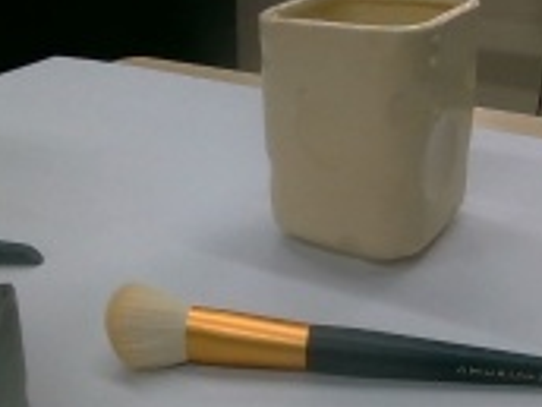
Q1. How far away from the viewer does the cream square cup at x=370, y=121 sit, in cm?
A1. About 28.3 centimetres.

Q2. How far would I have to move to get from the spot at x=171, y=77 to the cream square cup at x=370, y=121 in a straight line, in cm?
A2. About 37.7 centimetres.

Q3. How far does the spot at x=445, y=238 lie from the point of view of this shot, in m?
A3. About 0.337 metres.

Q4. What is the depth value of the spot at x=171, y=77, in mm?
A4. About 629 millimetres.

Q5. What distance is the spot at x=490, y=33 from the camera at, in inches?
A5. About 58.7 inches.

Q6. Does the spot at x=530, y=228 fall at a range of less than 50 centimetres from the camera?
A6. Yes.

